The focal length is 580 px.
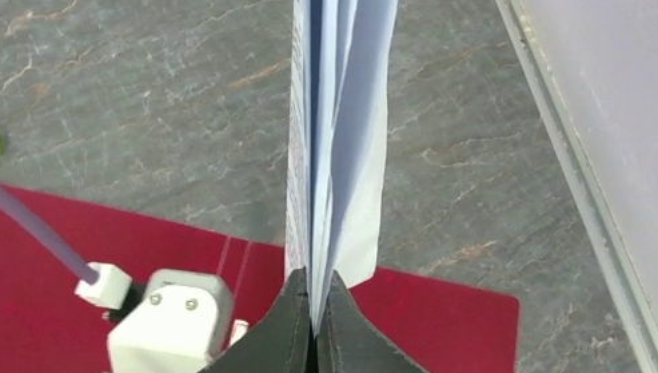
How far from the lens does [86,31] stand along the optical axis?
585 millimetres

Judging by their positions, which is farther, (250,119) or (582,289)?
(250,119)

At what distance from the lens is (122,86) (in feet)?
1.834

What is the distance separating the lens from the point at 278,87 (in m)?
0.565

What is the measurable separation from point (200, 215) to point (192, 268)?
49 millimetres

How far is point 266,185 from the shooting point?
1.706 ft

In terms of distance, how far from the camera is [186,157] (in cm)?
52.9

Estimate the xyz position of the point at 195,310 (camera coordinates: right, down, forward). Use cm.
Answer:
(-6.8, 6.3, 28.8)

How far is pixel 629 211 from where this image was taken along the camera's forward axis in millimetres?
523

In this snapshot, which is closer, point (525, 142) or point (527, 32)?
point (525, 142)

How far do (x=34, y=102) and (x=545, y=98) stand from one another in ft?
1.632

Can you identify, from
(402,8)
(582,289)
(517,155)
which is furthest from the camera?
(402,8)

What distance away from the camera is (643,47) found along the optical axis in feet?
1.583

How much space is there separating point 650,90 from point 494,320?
0.230 metres

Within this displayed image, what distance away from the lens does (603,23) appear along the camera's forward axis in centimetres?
52.7

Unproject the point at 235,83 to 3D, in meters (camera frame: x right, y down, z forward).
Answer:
(-0.091, -0.100, 0.565)

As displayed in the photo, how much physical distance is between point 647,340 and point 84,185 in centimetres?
50.5

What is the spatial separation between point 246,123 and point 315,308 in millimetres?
451

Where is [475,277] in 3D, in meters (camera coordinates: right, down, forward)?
(0.125, 0.078, 0.492)

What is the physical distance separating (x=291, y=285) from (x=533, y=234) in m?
0.429

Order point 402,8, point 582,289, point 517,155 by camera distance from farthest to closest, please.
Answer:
point 402,8 → point 517,155 → point 582,289

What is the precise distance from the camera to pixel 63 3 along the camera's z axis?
59.9cm
